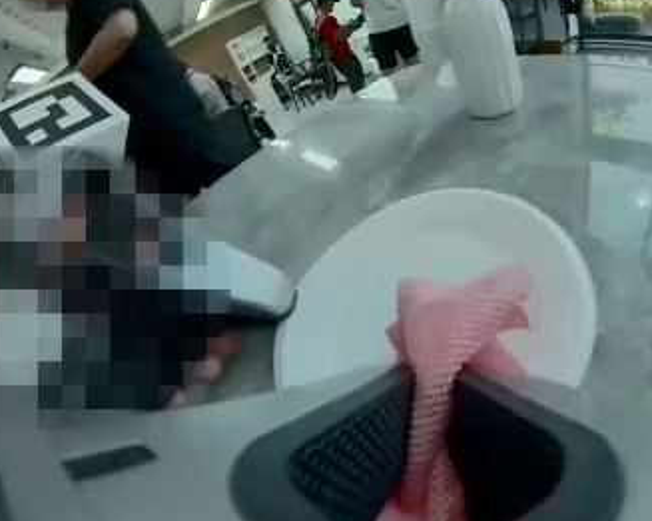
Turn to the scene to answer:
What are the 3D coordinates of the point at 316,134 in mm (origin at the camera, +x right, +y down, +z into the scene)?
(-21, -180, 423)

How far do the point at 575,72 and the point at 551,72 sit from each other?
0.030 metres

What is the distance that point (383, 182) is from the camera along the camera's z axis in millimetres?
243

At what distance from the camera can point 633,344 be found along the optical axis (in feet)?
0.252

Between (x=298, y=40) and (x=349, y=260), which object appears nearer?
(x=349, y=260)

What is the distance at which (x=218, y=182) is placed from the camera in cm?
49.6

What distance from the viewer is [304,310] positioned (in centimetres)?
17.6

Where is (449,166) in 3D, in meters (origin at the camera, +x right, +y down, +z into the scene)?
(0.094, -0.073, 0.211)

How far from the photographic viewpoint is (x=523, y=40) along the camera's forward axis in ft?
5.822

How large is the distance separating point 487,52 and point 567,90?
105 mm

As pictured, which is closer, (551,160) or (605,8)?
(551,160)

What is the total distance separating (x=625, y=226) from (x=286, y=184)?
12.53 inches

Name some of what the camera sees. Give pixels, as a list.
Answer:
- cloth (451, 350)
- plate (455, 254)

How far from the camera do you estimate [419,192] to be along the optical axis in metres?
0.210

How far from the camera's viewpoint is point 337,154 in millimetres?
328

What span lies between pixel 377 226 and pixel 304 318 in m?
0.070

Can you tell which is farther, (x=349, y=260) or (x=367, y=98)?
(x=367, y=98)

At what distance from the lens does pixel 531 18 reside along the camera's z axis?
1648mm
